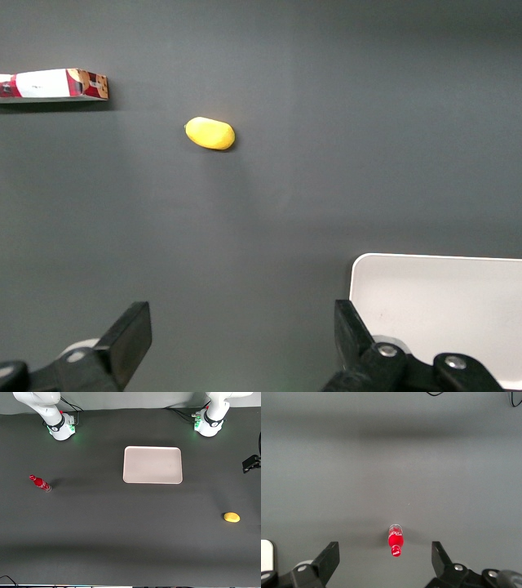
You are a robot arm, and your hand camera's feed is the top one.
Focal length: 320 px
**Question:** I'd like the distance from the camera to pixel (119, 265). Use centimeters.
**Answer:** 61.9 cm

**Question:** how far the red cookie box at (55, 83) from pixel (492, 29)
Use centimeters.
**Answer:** 71.0 cm

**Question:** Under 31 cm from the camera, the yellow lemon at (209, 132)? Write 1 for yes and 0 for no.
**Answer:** 0

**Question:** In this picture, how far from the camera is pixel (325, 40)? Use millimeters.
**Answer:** 534 mm

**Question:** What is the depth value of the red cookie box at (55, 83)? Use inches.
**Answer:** 19.0 in

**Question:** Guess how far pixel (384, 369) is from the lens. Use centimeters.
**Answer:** 9.4 cm

